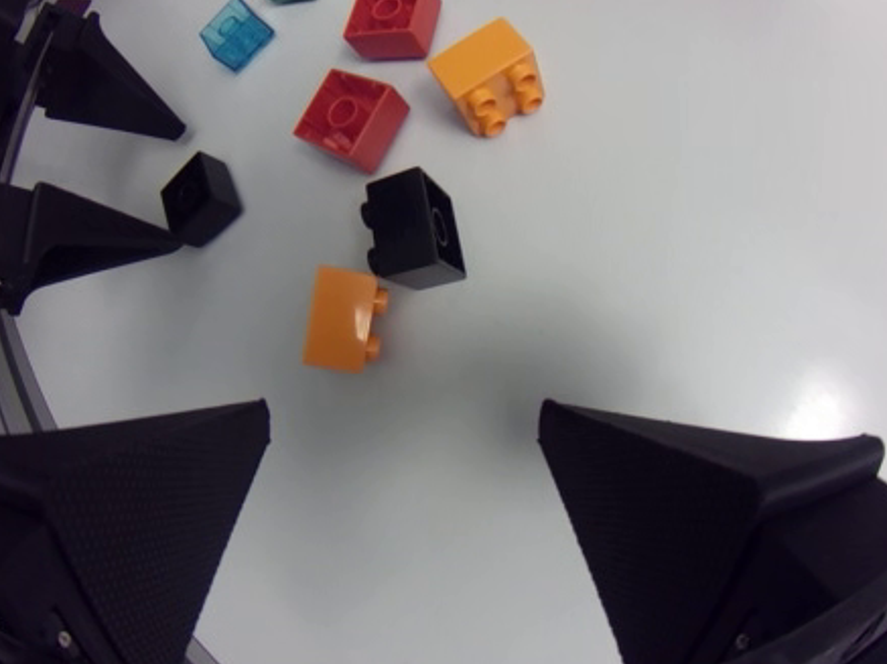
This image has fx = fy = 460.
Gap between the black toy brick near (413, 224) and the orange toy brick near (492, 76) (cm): 2.3 cm
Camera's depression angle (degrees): 71 deg
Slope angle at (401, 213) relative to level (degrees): 0 deg
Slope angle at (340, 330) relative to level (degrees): 31 deg
